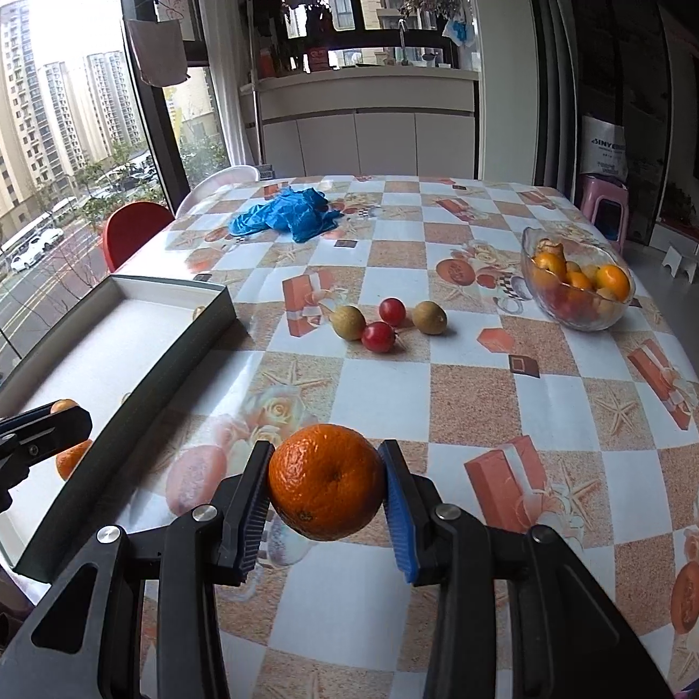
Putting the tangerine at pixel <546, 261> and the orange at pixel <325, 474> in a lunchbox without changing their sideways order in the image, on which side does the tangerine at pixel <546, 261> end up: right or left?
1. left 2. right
2
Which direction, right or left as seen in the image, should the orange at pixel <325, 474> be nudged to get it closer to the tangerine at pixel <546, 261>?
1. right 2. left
1
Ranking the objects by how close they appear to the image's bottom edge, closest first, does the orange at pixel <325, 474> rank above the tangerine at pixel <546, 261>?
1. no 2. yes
2
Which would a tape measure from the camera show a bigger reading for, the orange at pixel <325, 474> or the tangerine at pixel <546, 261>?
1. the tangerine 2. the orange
1
